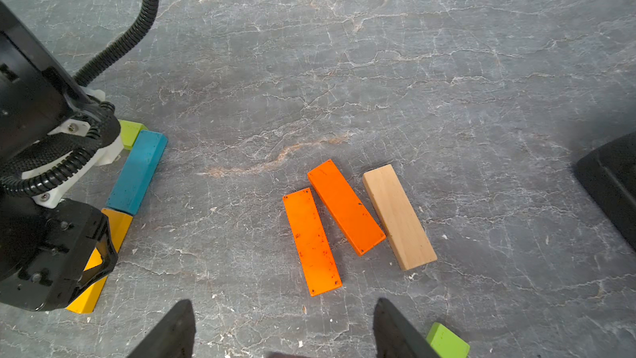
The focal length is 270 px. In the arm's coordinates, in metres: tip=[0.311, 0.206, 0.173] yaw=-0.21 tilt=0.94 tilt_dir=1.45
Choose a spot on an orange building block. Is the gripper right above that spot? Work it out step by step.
Orange building block: at (318, 264)
Going straight down, the gripper lands at: (306, 317)
Offset right in the picture ≈ 0.013 m
Offset up in the picture ≈ 0.041 m
Picture right, in the arm's axes = (cos(yaw), sin(yaw)) = (cos(-0.21), sin(-0.21)) = (0.978, -0.208)
Picture up, in the arm's axes = (-sin(yaw), cos(yaw)) = (0.208, 0.978)
Move = offset right × picture right + offset up × picture up = 0.013 × (0.978, -0.208) + 0.041 × (0.208, 0.978) = (0.021, 0.037) m
New position = tip + move = (0.311, 0.206) + (0.021, 0.037) = (0.332, 0.243) m
Length of the move = √(0.021² + 0.037²) = 0.043 m
Lined up (within 0.02 m)? 0.043 ≥ 0.02, so no
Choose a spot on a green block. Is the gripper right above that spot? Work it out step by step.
Green block: at (446, 342)
Going straight down, the gripper lands at: (306, 317)
Offset right in the picture ≈ 0.110 m
Offset up in the picture ≈ -0.015 m
Picture right, in the arm's axes = (cos(yaw), sin(yaw)) = (cos(-0.21), sin(-0.21)) = (0.978, -0.208)
Picture up, in the arm's axes = (-sin(yaw), cos(yaw)) = (0.208, 0.978)
Move = offset right × picture right + offset up × picture up = 0.110 × (0.978, -0.208) + (-0.015) × (0.208, 0.978) = (0.104, -0.038) m
New position = tip + move = (0.311, 0.206) + (0.104, -0.038) = (0.415, 0.168) m
Length of the move = √(0.104² + (-0.038)²) = 0.111 m
Lined up (within 0.02 m)? 0.111 ≥ 0.02, so no
